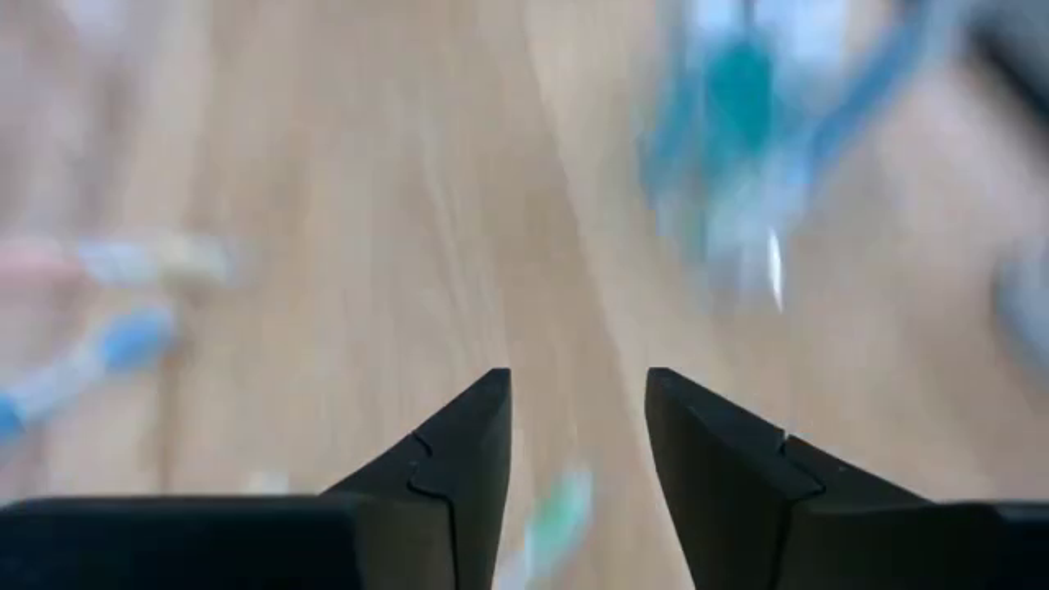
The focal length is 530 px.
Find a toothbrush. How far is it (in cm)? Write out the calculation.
Pixel: (554, 531)
Edge pixels: (530, 522), (574, 551)
Apparent size = sqrt((574 - 530)^2 + (551 - 522)^2) = 53 px
Actual size: about 2.0 cm
Distance = focal length * actual size / apparent size = 530 * 2.0 / 53 = 20.0 cm
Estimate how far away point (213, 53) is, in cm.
33.6
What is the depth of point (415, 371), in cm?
23.5
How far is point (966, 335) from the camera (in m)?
0.26
